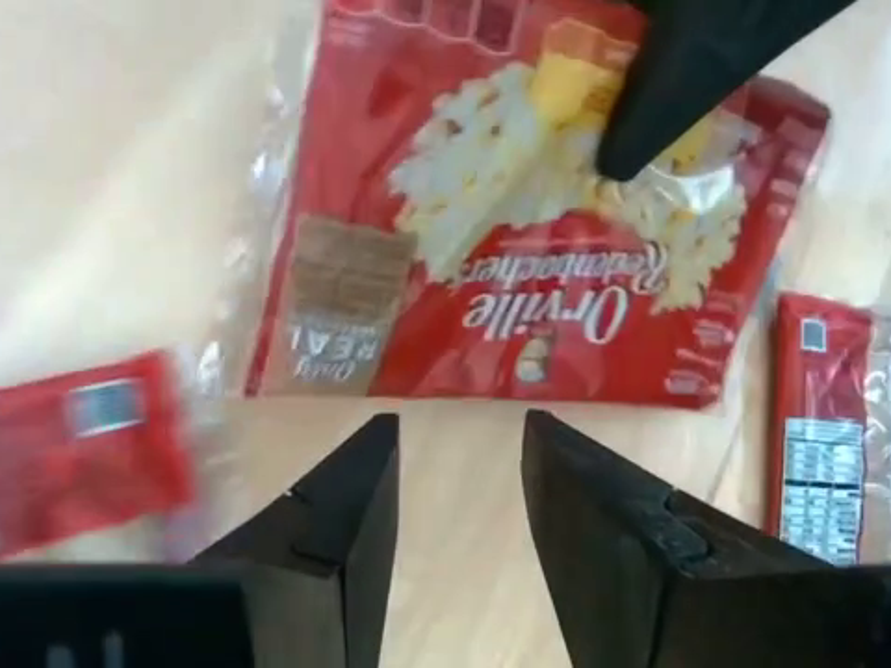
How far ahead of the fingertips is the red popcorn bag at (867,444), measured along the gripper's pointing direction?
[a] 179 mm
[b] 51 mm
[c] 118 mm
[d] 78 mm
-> c
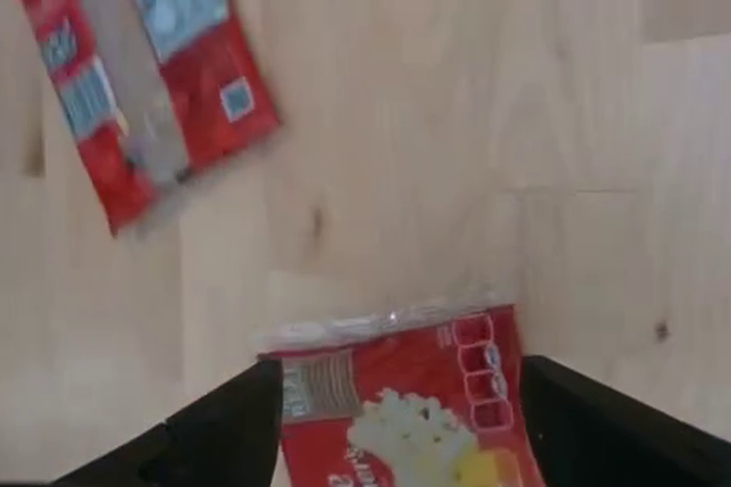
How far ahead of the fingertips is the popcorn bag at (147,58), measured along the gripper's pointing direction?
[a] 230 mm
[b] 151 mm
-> b
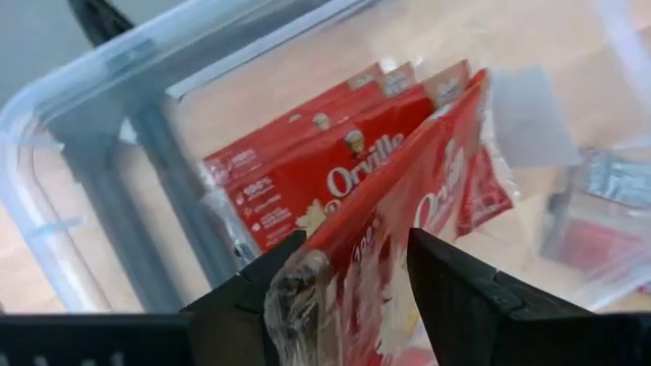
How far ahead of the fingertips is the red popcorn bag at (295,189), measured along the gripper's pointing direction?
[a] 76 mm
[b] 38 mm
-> a
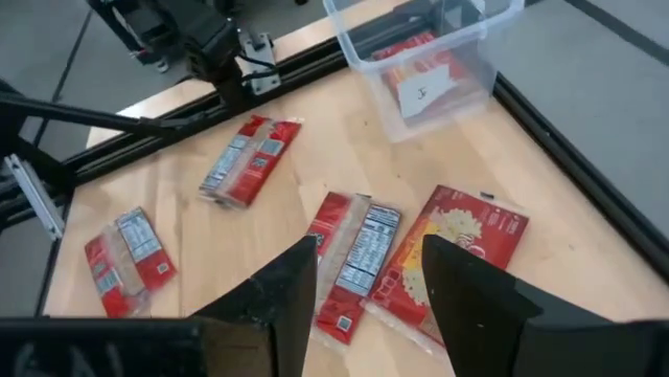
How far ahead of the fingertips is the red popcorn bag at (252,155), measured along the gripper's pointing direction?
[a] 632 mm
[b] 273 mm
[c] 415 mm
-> c
